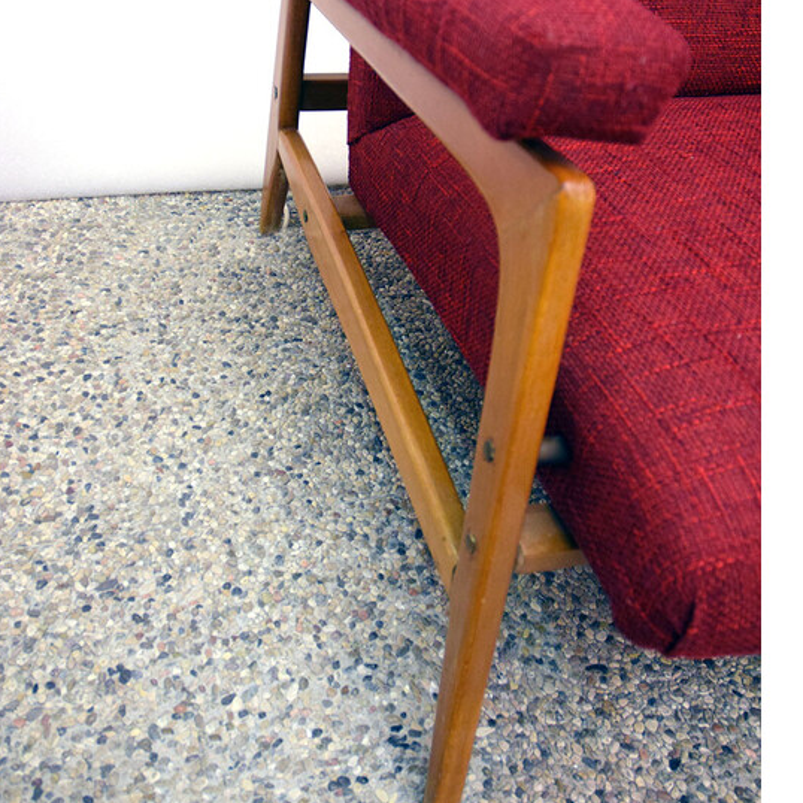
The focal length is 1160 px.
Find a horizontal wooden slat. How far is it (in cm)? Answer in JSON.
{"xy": [376, 358], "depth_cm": 112.0}
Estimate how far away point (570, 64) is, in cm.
67.4
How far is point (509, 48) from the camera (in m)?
0.686
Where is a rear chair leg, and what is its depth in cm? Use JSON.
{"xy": [285, 94], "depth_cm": 153.0}
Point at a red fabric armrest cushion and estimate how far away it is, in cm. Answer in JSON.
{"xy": [476, 6], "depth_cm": 71.7}
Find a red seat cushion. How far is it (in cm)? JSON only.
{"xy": [629, 355], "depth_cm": 82.6}
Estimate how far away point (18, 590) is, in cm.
113.7
